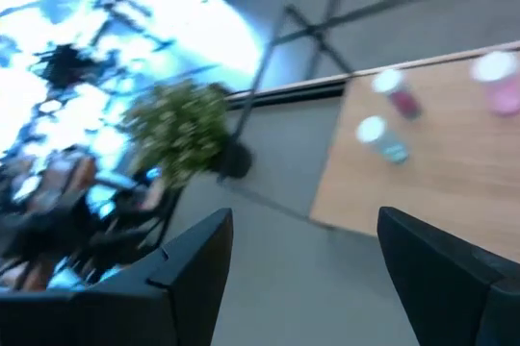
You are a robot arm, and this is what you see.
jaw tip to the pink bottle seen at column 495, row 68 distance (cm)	21
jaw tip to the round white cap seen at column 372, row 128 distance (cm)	20
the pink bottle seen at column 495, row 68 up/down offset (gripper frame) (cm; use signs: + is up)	5
